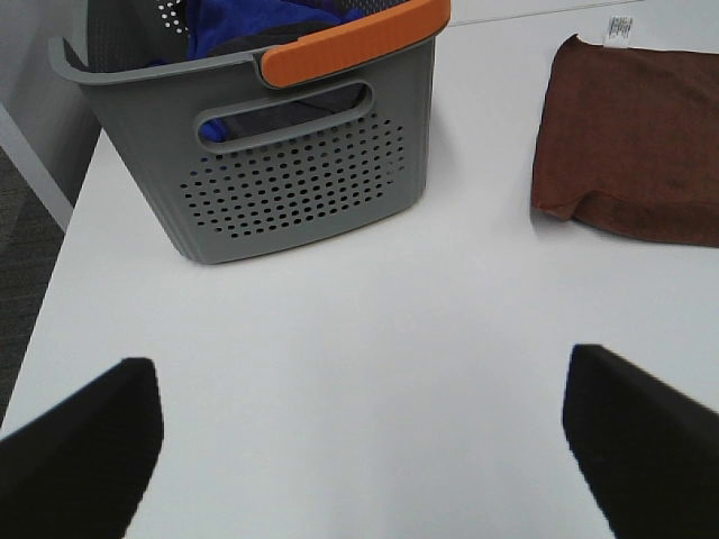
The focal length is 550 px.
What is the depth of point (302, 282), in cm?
45.7
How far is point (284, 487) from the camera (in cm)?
35.1
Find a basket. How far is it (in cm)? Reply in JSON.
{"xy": [261, 193], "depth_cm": 42.1}
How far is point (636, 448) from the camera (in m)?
0.095
